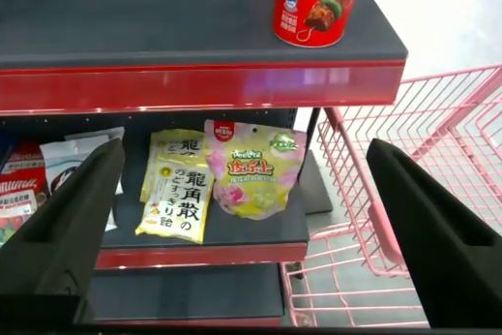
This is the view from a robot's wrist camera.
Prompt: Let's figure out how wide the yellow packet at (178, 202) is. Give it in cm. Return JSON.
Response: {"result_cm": 11.9}

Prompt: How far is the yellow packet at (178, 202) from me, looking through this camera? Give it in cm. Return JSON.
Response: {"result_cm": 63.1}

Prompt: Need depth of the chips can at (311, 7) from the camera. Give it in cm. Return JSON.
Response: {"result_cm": 24.9}

